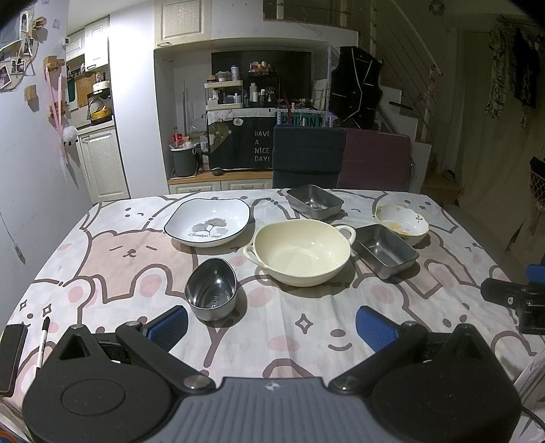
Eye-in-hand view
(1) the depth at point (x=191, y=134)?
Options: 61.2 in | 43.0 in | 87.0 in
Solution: 87.0 in
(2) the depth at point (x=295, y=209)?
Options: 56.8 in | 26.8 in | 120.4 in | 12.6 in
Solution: 26.8 in
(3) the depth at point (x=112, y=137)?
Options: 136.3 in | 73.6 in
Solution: 73.6 in
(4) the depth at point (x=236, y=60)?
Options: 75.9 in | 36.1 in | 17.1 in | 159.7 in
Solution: 75.9 in
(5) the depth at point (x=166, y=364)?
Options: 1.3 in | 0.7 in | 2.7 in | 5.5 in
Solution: 2.7 in
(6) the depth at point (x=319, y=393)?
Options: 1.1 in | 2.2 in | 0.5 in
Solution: 2.2 in
